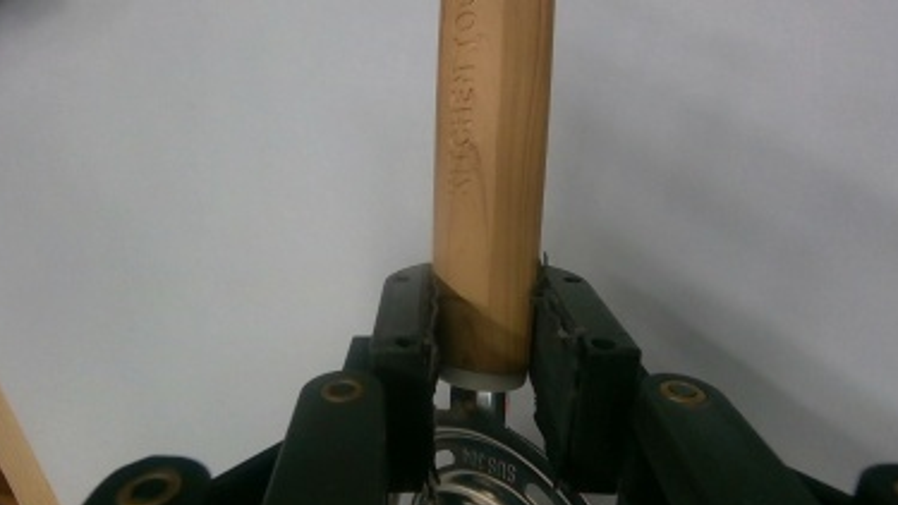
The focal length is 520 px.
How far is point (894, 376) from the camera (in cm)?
13.0
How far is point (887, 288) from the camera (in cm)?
13.6
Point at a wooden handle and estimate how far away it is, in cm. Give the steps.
Position in the image: (496, 29)
Endpoints: (437, 191), (543, 196)
Size in the image = sqrt((543 - 437)^2 + (196 - 191)^2) = 106 px
Physical size: about 1.9 cm
Depth = focal length * physical size / size in the image = 520 * 1.9 / 106 = 9.3 cm
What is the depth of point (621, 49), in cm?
17.9
